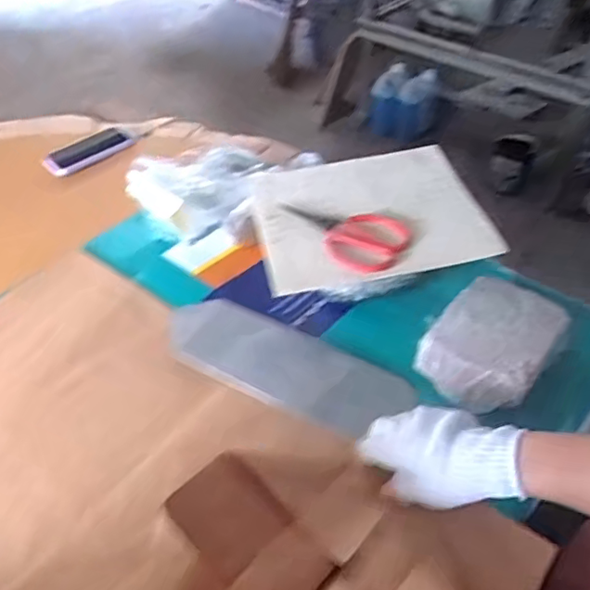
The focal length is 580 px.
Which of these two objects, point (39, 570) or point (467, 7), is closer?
point (39, 570)

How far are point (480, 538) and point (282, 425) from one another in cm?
22.7

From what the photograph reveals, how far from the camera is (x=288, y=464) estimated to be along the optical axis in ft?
1.759

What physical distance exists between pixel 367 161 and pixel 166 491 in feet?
1.655

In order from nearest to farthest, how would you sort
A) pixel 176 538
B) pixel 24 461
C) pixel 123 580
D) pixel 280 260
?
1. pixel 176 538
2. pixel 123 580
3. pixel 24 461
4. pixel 280 260

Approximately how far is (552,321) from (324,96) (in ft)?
6.781

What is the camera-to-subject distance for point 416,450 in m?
0.509

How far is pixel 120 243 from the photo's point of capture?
0.873 m

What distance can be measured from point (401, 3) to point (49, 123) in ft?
3.923

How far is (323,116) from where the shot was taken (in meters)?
2.651

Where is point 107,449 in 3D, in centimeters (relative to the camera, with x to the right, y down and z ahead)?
(-20.2, 16.6, 62.0)

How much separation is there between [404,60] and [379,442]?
197.9 centimetres

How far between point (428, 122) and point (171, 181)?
5.097ft

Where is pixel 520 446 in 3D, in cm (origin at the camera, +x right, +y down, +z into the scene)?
(18.4, 12.4, 46.9)

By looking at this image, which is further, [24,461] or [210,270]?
[210,270]

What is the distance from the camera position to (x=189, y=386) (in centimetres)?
67.2

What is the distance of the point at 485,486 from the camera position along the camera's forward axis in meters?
0.471

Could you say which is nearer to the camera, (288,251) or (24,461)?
(24,461)

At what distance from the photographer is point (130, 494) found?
58.2 centimetres

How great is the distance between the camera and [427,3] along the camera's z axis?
5.672 ft

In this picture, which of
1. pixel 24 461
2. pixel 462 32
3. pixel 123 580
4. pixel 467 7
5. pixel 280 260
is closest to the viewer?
pixel 123 580

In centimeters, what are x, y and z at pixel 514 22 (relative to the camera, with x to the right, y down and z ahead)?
(73.4, -91.1, 192.6)

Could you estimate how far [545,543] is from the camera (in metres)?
0.519
